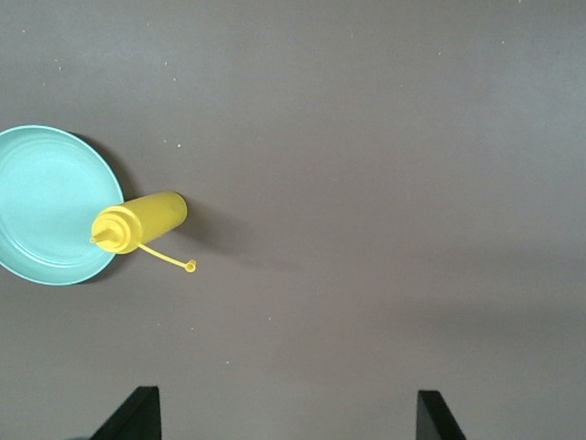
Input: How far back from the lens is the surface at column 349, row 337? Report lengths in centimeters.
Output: 57.4
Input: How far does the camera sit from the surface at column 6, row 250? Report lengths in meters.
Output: 0.585
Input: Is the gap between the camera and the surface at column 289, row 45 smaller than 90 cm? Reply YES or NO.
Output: YES
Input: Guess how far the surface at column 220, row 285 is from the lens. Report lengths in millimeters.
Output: 579
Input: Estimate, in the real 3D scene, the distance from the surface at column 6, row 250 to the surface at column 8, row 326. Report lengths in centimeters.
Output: 11.7
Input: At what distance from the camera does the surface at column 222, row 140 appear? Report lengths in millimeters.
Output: 545
